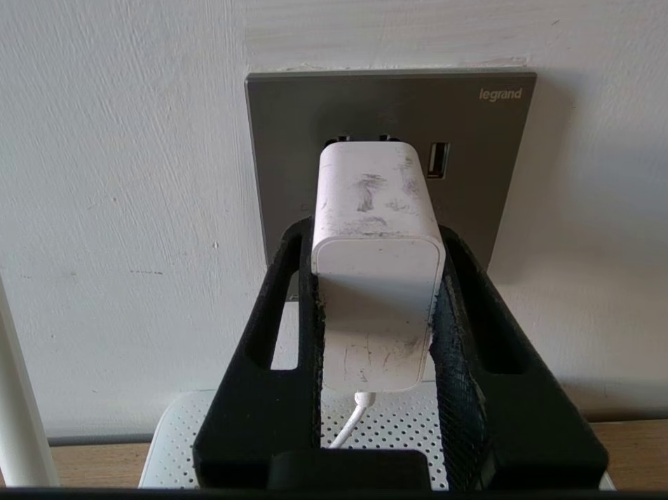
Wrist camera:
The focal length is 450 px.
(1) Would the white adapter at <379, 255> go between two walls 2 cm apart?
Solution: no
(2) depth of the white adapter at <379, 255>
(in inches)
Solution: Roughly 4.1 in.
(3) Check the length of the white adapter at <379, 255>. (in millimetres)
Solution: Somewhere around 73 mm.
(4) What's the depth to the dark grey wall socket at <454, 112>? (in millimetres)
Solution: Estimated at 149 mm.
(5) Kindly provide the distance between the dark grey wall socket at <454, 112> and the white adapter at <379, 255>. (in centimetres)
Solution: Estimated: 7.1 cm.
